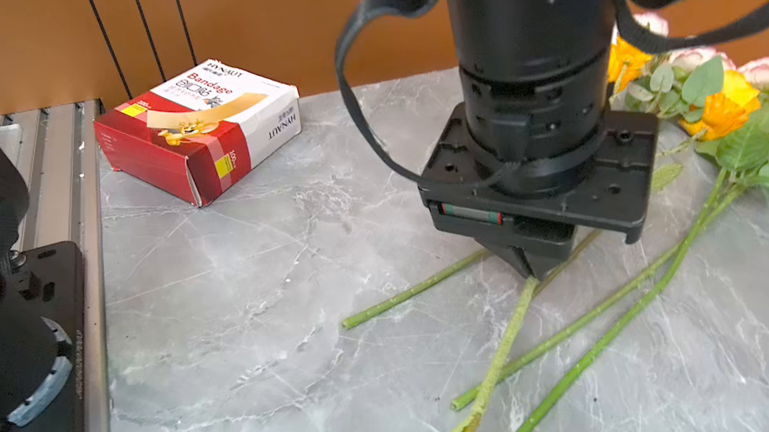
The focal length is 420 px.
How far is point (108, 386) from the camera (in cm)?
23.9
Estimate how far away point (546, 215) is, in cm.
18.4
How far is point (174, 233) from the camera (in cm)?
32.1
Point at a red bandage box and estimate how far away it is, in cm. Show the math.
Position in the image: (190, 134)
Opposite edges: (127, 172), (294, 87)
Size in the image = sqrt((294 - 127)**2 + (172 - 87)**2) = 187 px
Actual size ~ 15.7 cm
Distance from the camera = focal length * actual size / size in the image = 420 * 15.7 / 187 = 35.3 cm
